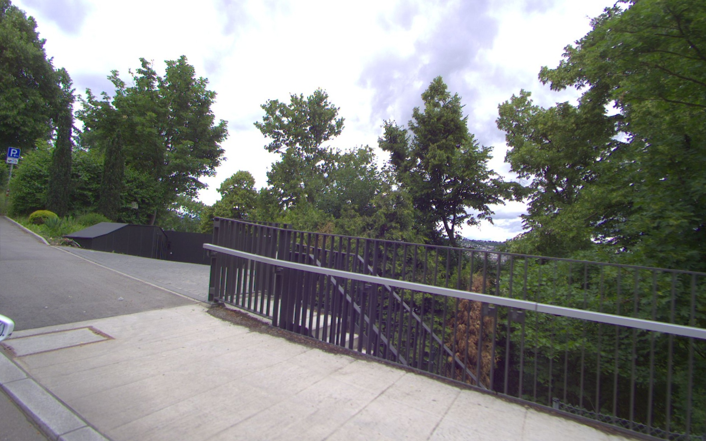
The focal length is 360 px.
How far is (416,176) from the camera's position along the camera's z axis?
20.0m

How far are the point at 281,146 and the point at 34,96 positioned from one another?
18.2 metres

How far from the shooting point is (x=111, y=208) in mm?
14390

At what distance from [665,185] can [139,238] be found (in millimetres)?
14751

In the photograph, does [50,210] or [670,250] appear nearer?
[670,250]

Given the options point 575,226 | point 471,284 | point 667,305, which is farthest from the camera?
point 575,226

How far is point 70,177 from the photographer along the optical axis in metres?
13.4

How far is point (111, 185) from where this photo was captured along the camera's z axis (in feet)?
47.2

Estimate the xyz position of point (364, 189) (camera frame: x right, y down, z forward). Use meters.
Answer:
(0.49, -1.91, 17.75)

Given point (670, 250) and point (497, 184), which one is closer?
point (670, 250)

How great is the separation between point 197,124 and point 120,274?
583 inches

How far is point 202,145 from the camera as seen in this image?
1806cm

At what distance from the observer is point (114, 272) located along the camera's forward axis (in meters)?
7.34

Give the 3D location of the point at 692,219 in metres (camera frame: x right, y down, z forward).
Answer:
(5.36, -0.17, 5.76)

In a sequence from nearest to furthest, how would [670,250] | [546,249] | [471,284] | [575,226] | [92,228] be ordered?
[670,250] → [471,284] → [92,228] → [575,226] → [546,249]

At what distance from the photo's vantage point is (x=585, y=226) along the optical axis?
12645 millimetres

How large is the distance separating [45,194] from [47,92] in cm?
2076

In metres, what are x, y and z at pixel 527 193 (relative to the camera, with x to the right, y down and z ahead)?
(9.23, -1.90, 19.32)

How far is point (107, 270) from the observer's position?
24.3ft

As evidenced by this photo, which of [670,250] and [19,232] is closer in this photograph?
[670,250]

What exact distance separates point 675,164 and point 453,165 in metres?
14.6

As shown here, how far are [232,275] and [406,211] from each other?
4131 millimetres

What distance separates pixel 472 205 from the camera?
735 inches
